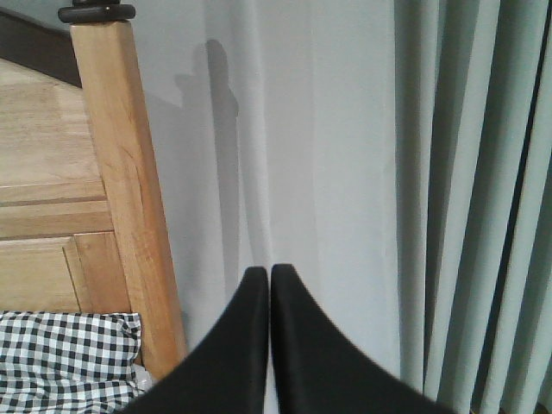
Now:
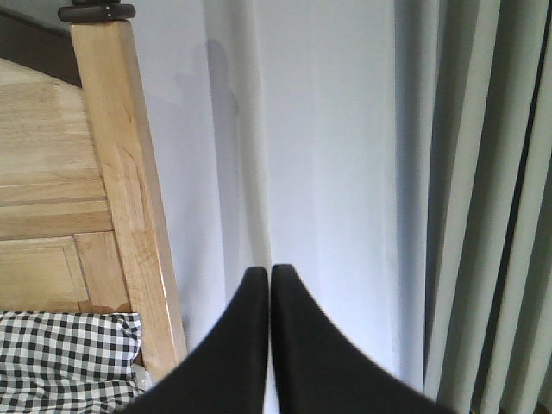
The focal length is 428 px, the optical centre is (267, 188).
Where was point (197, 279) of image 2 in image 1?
[197, 279]
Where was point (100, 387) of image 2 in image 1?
[100, 387]
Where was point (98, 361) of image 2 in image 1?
[98, 361]
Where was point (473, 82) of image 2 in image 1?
[472, 82]
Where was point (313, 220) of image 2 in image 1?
[313, 220]
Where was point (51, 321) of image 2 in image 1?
[51, 321]
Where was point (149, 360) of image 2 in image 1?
[149, 360]
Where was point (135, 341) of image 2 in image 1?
[135, 341]
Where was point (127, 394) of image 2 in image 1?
[127, 394]
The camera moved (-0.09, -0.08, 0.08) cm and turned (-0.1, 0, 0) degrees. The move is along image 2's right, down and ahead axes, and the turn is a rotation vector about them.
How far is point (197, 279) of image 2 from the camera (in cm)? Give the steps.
Match in image 1: (197, 279)
Lens distortion: small
Corrected for the turn = (197, 279) rotated by (0.1, 0, 0) degrees = (197, 278)
Parallax in y = 278 - 279 = -1 px, too small to triangulate
Depth by eye ≈ 81.0 cm
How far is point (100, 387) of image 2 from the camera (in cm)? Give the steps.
Match in image 1: (100, 387)
Lens distortion: small
Corrected for the turn = (100, 387) rotated by (0.1, 0, 0) degrees = (100, 386)
Parallax in y = 386 - 387 = -1 px, too small to triangulate
Depth by eye ≈ 65.5 cm
